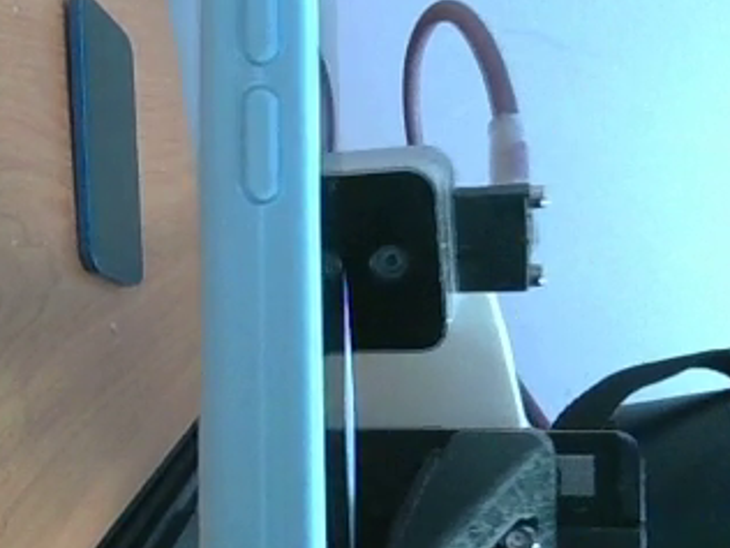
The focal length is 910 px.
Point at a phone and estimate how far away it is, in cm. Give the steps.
Position in the image: (100, 52)
Edges: (97, 4), (112, 281)
Size in the image = √((112 − 97)² + (281 − 4)²) = 277 px
True size ≈ 15.0 cm
Depth = focal length × true size / size in the image = 910 × 15.0 / 277 = 49.3 cm
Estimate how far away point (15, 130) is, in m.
0.396
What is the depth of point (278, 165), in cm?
8.6
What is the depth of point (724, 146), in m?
0.641
